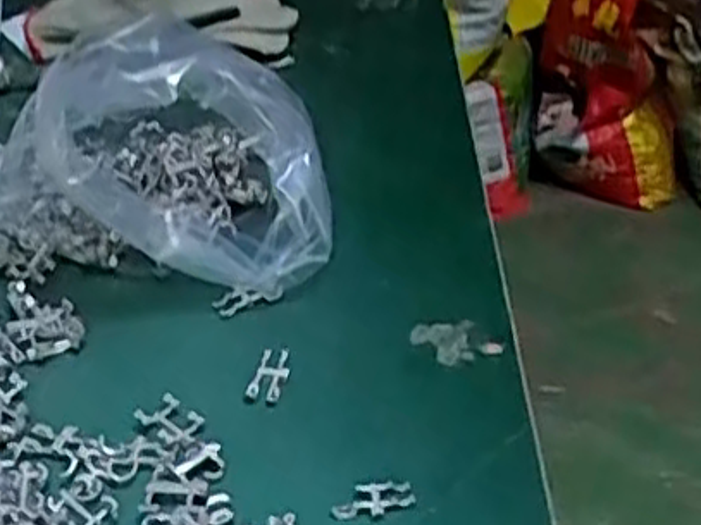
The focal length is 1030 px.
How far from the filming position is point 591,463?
1378 mm

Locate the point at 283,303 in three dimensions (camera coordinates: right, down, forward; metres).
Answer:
(-0.035, 0.021, 0.532)

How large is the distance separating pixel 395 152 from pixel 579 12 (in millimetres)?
1087

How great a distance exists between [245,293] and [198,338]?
0.108 feet

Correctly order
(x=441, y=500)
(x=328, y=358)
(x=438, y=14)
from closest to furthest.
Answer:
1. (x=441, y=500)
2. (x=328, y=358)
3. (x=438, y=14)

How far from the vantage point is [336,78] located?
743 mm

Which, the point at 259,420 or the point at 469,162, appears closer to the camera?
the point at 259,420

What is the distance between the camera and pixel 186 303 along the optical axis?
21.28 inches

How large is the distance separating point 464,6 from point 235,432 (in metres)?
1.273

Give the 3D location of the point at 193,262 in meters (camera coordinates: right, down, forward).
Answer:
(-0.080, 0.000, 0.531)

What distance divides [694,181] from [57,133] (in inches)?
64.49

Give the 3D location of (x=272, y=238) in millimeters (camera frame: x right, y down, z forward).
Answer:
(-41, -13, 545)

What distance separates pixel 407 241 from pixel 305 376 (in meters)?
0.119

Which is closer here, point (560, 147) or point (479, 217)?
point (479, 217)

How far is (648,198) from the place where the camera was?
1888 millimetres

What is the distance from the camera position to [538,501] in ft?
1.449

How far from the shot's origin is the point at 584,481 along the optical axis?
1364 mm

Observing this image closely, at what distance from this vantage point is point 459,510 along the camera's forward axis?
0.438 meters

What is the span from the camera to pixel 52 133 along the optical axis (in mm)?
471

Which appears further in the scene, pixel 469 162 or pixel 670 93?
pixel 670 93

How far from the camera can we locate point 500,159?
70.61 inches

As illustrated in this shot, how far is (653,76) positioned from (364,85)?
3.874 feet

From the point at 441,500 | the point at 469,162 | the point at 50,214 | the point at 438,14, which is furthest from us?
the point at 438,14
